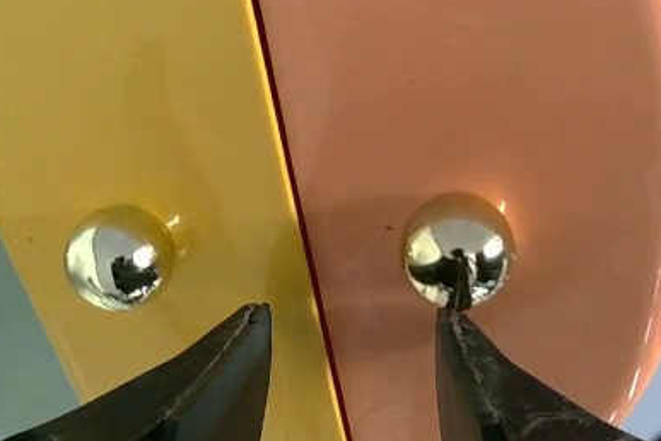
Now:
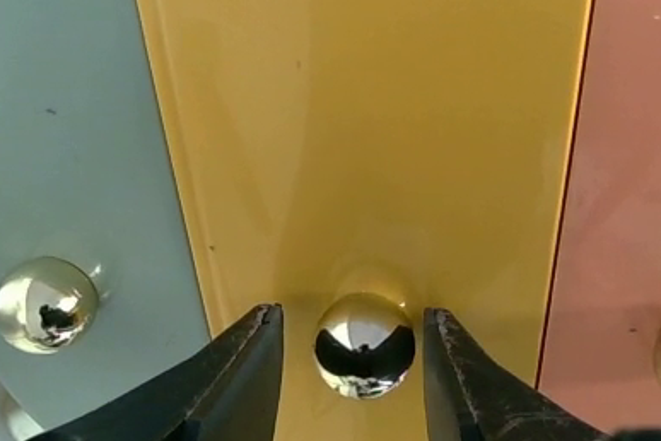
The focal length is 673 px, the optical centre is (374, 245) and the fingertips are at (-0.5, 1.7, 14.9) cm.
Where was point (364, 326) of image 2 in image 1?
[111, 236]
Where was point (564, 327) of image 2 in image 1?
[321, 230]
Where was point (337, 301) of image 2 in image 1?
[90, 214]
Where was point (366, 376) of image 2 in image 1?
[123, 288]
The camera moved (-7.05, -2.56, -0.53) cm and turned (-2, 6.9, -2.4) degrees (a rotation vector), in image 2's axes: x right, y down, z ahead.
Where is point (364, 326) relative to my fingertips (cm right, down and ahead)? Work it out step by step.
In image 1: (111, 236)
Lens distortion: small
Corrected for the turn = (111, 236) rotated by (2, -6.9, 2.4) degrees = (13, 198)
Shift in x = 13 - 364 = -351 px
Pixels from centre = 13 - 374 = -361 px
Depth = (focal length · move right - pixels from centre · move ahead) / shift = (673 · (-7.05) - (-361) · (-0.53)) / (-351) = (-4744.65 - 191.33) / (-351) = -4935.98 / (-351) = 14.1 cm
Right of the camera = (x - centre x) · depth / focal length = (364 - 374) · 14.1 / 673 = -0.2 cm
Down from the camera = (y - centre y) · depth / focal length = (326 - 245) · 14.1 / 673 = 1.7 cm
From the fingertips = (right, down, depth) - fingertips = (-0.2, 1.7, 14.1) - (-0.5, 1.7, 14.9) = (0.3, 0.0, -0.8) cm
Is that point where the fingertips would close? yes
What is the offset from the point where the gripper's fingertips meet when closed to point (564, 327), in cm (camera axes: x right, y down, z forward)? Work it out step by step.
In image 1: (321, 230)
Lens distortion: small
Corrected for the turn = (321, 230) rotated by (2, -6.9, 2.4) degrees = (239, 202)
Shift in x = 239 - 564 = -325 px
Pixels from centre = 239 - 374 = -135 px
Depth = (focal length · move right - pixels from centre · move ahead) / shift = (673 · (-7.05) - (-135) · (-0.53)) / (-325) = (-4744.65 - 71.55) / (-325) = -4816.2 / (-325) = 14.8 cm
Right of the camera = (x - centre x) · depth / focal length = (564 - 374) · 14.8 / 673 = 4.2 cm
Down from the camera = (y - centre y) · depth / focal length = (327 - 245) · 14.8 / 673 = 1.8 cm
From the fingertips = (right, down, depth) - fingertips = (4.2, 1.8, 14.8) - (-0.5, 1.7, 14.9) = (4.7, 0.1, -0.1) cm
Is that point where the fingertips would close? maybe
